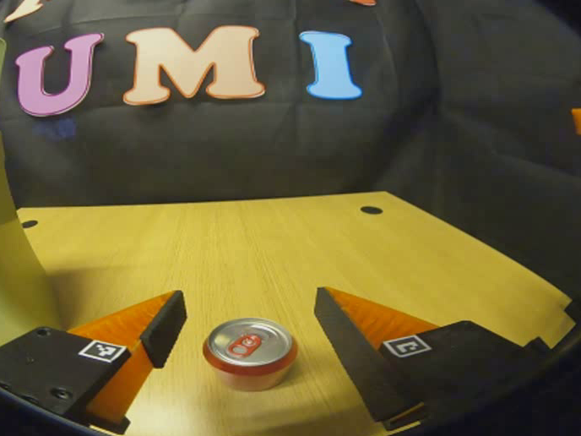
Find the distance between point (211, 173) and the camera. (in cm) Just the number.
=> 66.8
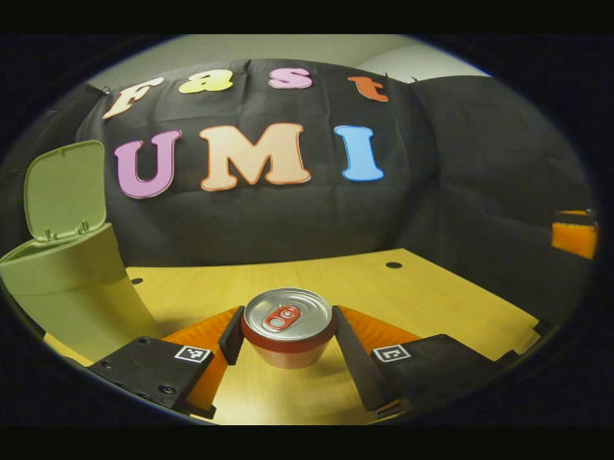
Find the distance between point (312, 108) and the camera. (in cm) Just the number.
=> 63.9
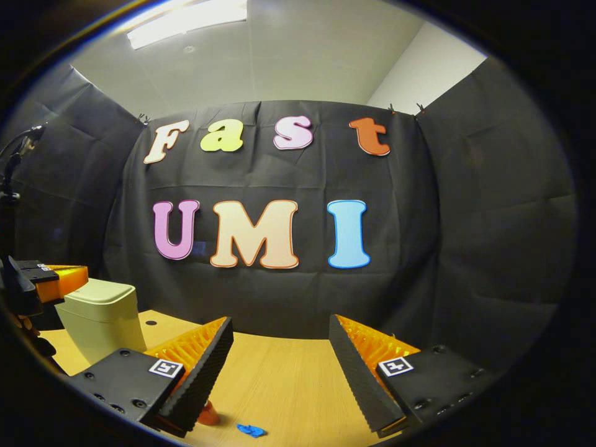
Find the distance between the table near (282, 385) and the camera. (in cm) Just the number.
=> 37.5
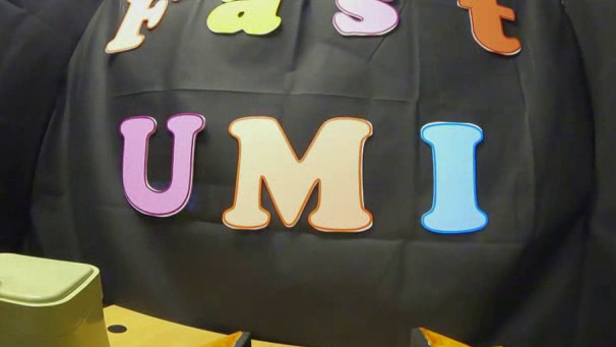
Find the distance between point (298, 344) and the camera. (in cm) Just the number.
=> 73.4
